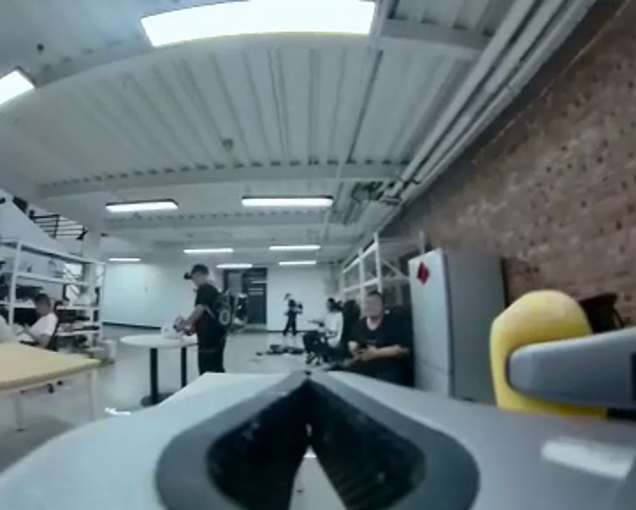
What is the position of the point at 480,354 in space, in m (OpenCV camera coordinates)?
(1.076, 0.656, 1.574)

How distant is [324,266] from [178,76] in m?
4.532

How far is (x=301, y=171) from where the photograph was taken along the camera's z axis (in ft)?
9.706

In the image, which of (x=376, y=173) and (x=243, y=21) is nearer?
(x=243, y=21)

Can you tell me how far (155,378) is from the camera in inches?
90.19

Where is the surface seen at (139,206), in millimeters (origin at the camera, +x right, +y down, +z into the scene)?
(-2371, -637, 3039)

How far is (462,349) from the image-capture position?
1.560 meters

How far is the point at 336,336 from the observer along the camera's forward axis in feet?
11.253

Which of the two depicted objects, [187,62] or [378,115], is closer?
[187,62]

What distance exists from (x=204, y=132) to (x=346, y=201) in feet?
8.109

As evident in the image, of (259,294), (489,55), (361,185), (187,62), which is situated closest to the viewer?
(489,55)

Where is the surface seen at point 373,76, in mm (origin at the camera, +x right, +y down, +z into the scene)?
(433, -1317, 1725)

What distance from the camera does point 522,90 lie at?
1.360 m

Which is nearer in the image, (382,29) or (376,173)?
(382,29)

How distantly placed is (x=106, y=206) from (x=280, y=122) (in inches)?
110.50

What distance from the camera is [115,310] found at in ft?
14.628

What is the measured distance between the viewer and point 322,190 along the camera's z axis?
3.783 m

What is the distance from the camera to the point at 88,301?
3.407m

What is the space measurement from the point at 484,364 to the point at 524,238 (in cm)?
87.5

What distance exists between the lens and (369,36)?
1192 millimetres

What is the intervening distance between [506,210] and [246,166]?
2.625 meters

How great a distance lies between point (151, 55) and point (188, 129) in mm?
1067

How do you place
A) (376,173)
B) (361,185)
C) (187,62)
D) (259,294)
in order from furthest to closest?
(259,294) → (361,185) → (376,173) → (187,62)
